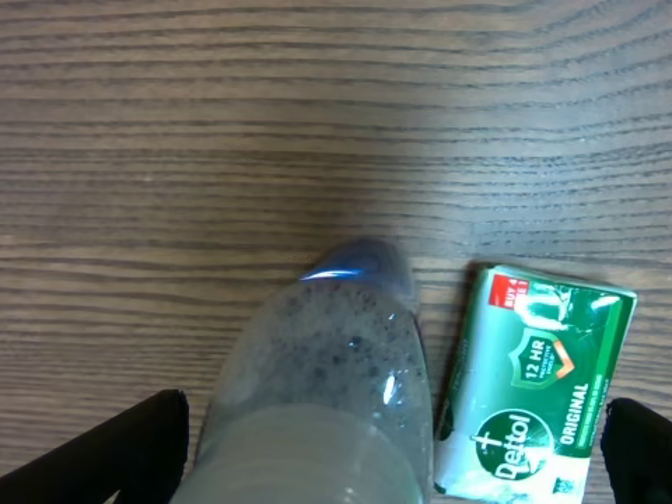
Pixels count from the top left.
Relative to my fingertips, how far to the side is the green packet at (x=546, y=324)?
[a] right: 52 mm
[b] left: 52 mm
[a] right: 52 mm
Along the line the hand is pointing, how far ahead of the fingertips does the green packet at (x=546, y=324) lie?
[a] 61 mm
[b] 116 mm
[a] 61 mm
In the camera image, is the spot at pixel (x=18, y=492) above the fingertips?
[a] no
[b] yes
[a] no
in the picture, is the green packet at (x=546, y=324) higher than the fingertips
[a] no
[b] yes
[b] yes
